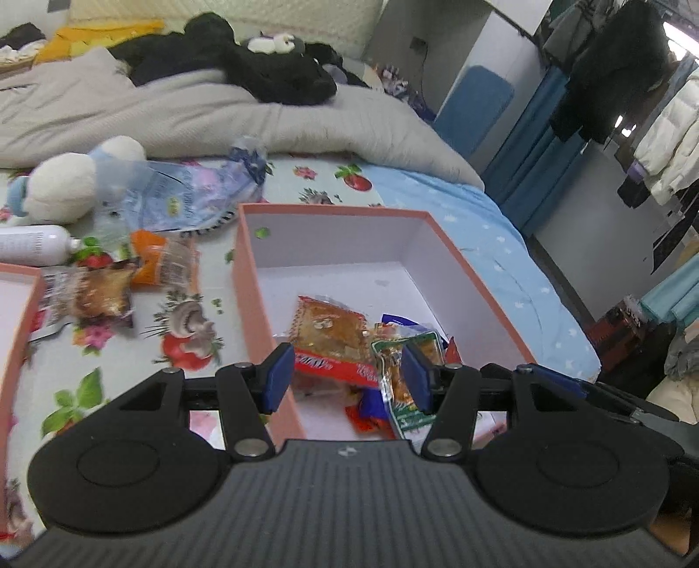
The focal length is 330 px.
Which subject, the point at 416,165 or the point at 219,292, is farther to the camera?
the point at 416,165

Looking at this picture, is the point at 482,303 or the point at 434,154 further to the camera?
the point at 434,154

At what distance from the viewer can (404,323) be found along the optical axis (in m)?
0.485

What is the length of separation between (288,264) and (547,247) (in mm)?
2260

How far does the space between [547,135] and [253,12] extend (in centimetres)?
200.5

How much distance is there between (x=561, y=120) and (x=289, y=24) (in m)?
1.465

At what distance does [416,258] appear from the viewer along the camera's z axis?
554 mm

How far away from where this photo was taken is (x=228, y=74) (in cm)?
71.4

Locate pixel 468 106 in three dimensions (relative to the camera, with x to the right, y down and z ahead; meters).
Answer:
(0.664, -0.933, 1.565)

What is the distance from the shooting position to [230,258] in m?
0.464

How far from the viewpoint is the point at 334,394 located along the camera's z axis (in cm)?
37.1

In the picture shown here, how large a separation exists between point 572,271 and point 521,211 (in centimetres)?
58.0

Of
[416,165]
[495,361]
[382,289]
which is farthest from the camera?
[416,165]

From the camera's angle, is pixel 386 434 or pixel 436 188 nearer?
pixel 386 434

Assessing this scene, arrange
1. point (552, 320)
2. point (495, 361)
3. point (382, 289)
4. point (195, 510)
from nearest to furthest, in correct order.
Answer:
1. point (195, 510)
2. point (495, 361)
3. point (382, 289)
4. point (552, 320)

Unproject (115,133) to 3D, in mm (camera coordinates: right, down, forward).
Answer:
(-439, -265, 455)

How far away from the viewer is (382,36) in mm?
1627

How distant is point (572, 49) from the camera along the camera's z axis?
3.045 feet

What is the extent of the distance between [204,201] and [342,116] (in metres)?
0.451

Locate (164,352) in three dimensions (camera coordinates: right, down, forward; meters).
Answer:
(-0.216, 0.091, 0.333)

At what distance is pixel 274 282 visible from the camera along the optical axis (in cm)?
46.5

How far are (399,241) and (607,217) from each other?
1987 millimetres

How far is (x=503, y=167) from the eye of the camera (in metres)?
2.191
